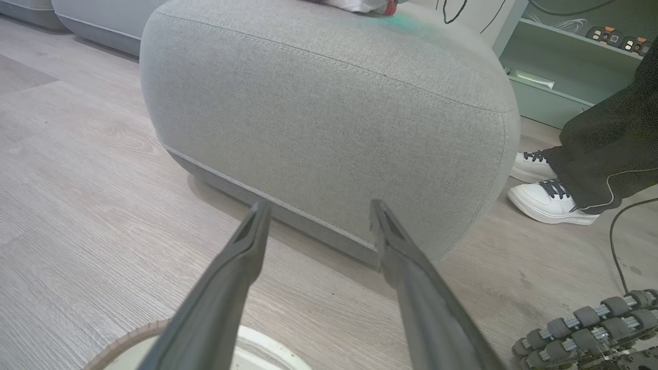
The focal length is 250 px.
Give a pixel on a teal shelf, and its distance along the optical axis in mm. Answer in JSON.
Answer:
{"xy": [565, 62], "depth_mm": 1238}

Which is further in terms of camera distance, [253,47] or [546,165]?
[546,165]

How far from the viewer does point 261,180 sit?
1.255 ft

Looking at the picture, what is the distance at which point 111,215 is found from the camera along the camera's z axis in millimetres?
456

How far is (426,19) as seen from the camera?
16.90 inches

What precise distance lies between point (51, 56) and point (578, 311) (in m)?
1.662

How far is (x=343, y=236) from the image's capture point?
376 mm

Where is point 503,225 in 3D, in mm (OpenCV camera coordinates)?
(452, 125, 634)

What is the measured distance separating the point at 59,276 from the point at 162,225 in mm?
156

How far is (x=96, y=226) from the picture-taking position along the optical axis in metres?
0.433

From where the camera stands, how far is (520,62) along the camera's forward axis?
133.0cm

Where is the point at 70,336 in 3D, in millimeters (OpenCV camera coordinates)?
(-337, 211, 307)

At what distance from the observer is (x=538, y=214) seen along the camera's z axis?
654 mm

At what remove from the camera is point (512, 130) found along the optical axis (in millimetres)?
266

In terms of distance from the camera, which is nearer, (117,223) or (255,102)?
(255,102)

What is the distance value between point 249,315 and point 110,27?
1.233 meters

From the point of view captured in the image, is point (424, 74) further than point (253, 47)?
No

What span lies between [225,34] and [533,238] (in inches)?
31.01
